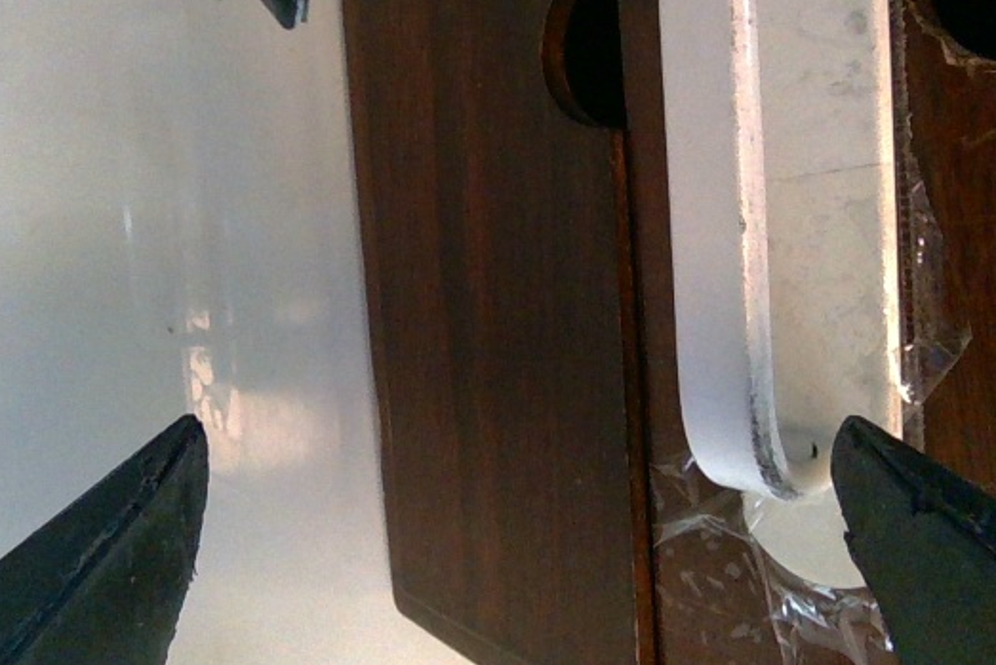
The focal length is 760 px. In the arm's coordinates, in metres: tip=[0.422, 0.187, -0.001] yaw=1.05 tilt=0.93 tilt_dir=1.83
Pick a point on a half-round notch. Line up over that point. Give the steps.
Half-round notch: pixel (585, 44)
Where the gripper would land: (91, 374)
Error right in the image ≈ 0.062 m
Error up in the image ≈ 0.079 m
Image right, in the arm's axes = (cos(yaw), sin(yaw)) = (cos(1.05), sin(1.05)) = (0.498, 0.867)
Image up, in the arm's axes = (-sin(yaw), cos(yaw)) = (-0.867, 0.498)
Move = error right · image right + error up · image up = 0.062 · (0.498, 0.867) + 0.079 · (-0.867, 0.498) = (-0.038, 0.093) m
Goal = tip + move = (0.422, 0.187) + (-0.038, 0.093) = (0.384, 0.280) m
Distance to move = √((-0.038)² + 0.093²) = 0.100 m
Lined up before the move (within 0.02 m)? 0.100 ≥ 0.02, so no
